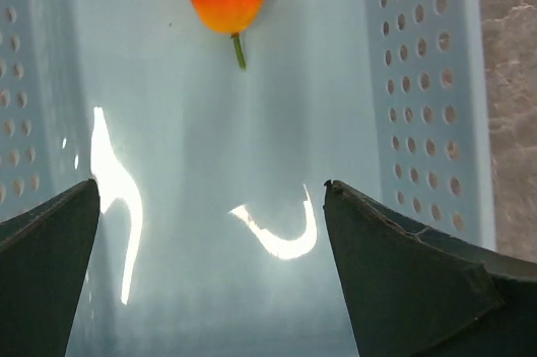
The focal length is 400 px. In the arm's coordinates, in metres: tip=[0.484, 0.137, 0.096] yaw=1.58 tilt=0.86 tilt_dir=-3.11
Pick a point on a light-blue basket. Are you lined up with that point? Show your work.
Light-blue basket: at (69, 66)
Where the gripper would land if it went straight down: (213, 166)
Error right in the image: about -0.081 m
Error up in the image: about 0.057 m
Image right, in the arm's axes = (cos(yaw), sin(yaw)) = (cos(1.58), sin(1.58)) = (-0.009, 1.000)
Image up, in the arm's axes = (-sin(yaw), cos(yaw)) = (-1.000, -0.009)
Move = error right * image right + error up * image up = -0.081 * (-0.009, 1.000) + 0.057 * (-1.000, -0.009) = (-0.056, -0.082) m
Goal = tip + move = (0.484, 0.137) + (-0.056, -0.082) = (0.428, 0.055) m
Distance to move = sqrt((-0.056)^2 + (-0.082)^2) = 0.099 m
Lined up (within 0.02 m)? 0.099 >= 0.02, so no
